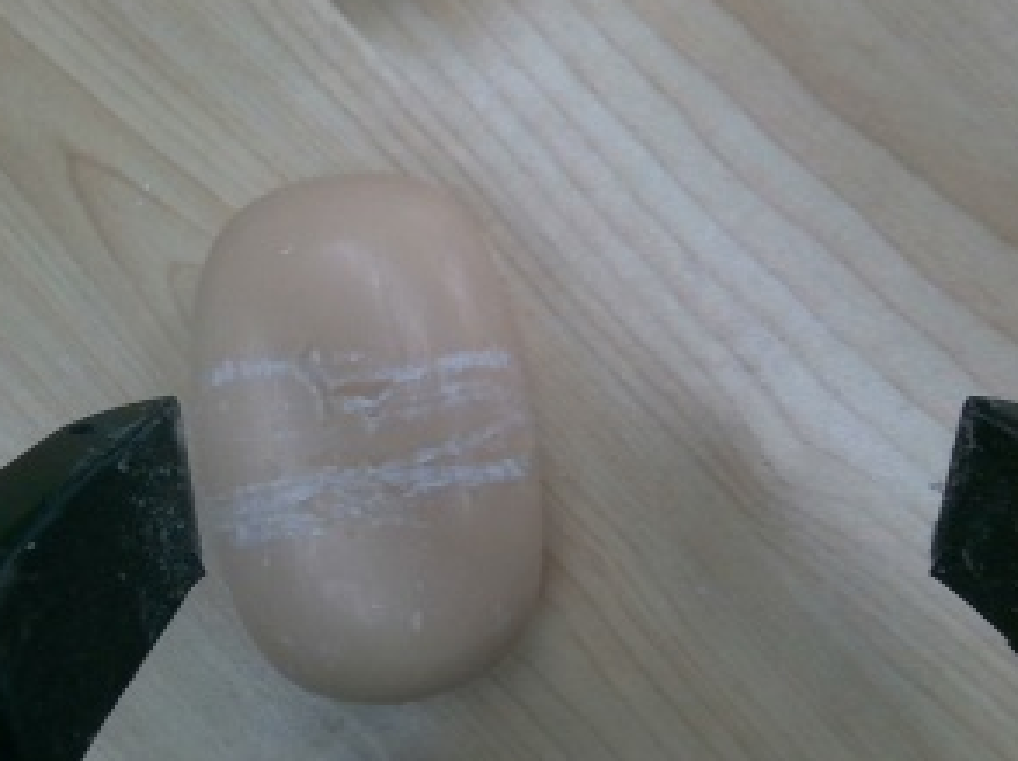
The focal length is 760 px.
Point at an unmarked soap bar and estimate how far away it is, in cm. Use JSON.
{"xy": [363, 436], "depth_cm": 12.0}
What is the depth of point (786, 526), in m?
0.14
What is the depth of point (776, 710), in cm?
14.1
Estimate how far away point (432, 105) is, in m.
0.15
